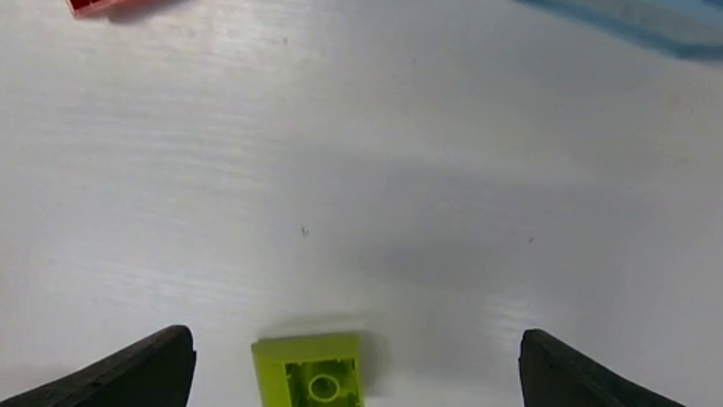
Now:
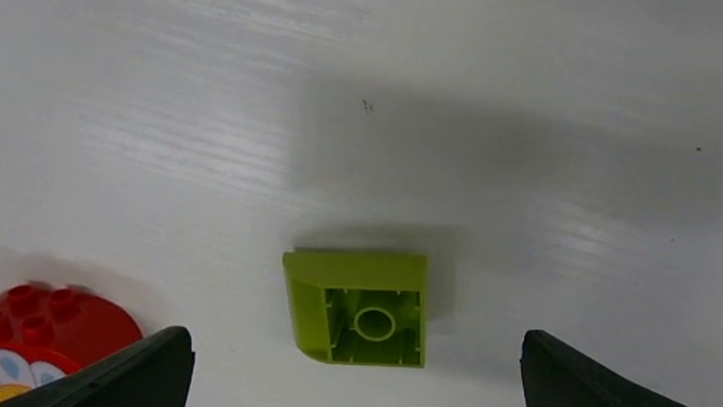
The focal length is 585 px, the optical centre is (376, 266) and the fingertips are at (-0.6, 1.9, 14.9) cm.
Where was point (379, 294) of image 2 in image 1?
[325, 364]
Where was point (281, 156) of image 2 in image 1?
[244, 272]
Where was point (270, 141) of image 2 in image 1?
[235, 262]
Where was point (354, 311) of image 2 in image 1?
[307, 380]
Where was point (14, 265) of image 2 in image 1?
[31, 376]
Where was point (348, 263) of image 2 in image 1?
[301, 343]
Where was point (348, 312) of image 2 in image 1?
[303, 384]
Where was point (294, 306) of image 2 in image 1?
[262, 384]
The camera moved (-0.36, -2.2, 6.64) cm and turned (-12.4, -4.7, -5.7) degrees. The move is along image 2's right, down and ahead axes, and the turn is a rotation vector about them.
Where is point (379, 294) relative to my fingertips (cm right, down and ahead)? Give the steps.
Match in image 1: (325, 364)
Lens distortion: small
Without the rotation = (325, 364) rotated by (12.4, 4.7, 5.7) degrees = (370, 233)
Disparity in y = 233 - 294 = -61 px
Pixels from centre = 233 - 266 = -33 px
Depth = (focal length · move down - pixels from centre · move ahead) / disparity = (585 · (-2.2) - (-33) · 6.64) / (-61) = (-1287 - (-219.12)) / (-61) = -1067.88 / (-61) = 17.5 cm
Right of the camera = (x - centre x) · depth / focal length = (379 - 376) · 17.5 / 585 = 0.1 cm
Down from the camera = (y - centre y) · depth / focal length = (294 - 266) · 17.5 / 585 = 0.8 cm
From the fingertips = (right, down, depth) - fingertips = (0.1, 0.8, 17.5) - (-0.6, 1.9, 14.9) = (0.7, -1.1, 2.6) cm
Is that point where the fingertips would close? no
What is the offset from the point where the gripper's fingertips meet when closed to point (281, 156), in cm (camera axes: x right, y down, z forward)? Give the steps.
Match in image 1: (244, 272)
Lens distortion: small
Without the rotation = (244, 272) rotated by (12.4, 4.7, 5.7) degrees = (298, 134)
Disparity in y = 134 - 156 = -22 px
Pixels from centre = 134 - 266 = -132 px
Depth = (focal length · move down - pixels from centre · move ahead) / disparity = (585 · (-2.2) - (-132) · 6.64) / (-22) = (-1287 - (-876.48)) / (-22) = -410.52 / (-22) = 18.7 cm
Right of the camera = (x - centre x) · depth / focal length = (281 - 376) · 18.7 / 585 = -3.0 cm
Down from the camera = (y - centre y) · depth / focal length = (156 - 266) · 18.7 / 585 = -3.5 cm
From the fingertips = (right, down, depth) - fingertips = (-3.0, -3.5, 18.7) - (-0.6, 1.9, 14.9) = (-2.4, -5.4, 3.8) cm
Is that point where the fingertips would close? no
